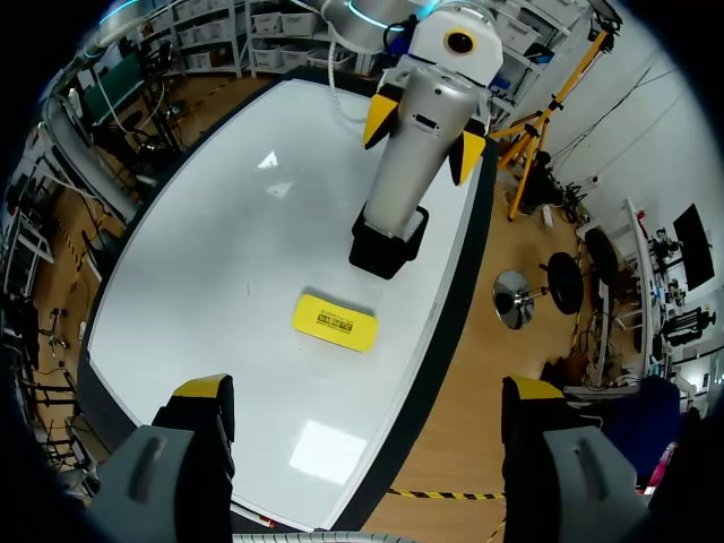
**Question:** So how far away from us is the point at 355,307 in this picture?
(A) 34.0 centimeters (B) 12.3 centimeters (C) 20.4 centimeters
**Answer:** (A) 34.0 centimeters

**Question:** Give me the depth of the point at 307,158.
(A) 40.3 centimeters (B) 58.8 centimeters
**Answer:** (A) 40.3 centimeters

**Question:** Quick one: depth of the point at 253,320?
(A) 76.4 centimeters (B) 48.6 centimeters (C) 19.6 centimeters (D) 30.9 centimeters
**Answer:** (D) 30.9 centimeters

**Question:** Guess how far the point at 472,423 is from the lens.
(A) 484.7 centimeters (B) 225.9 centimeters (C) 1040.0 centimeters (D) 105.3 centimeters
**Answer:** (D) 105.3 centimeters

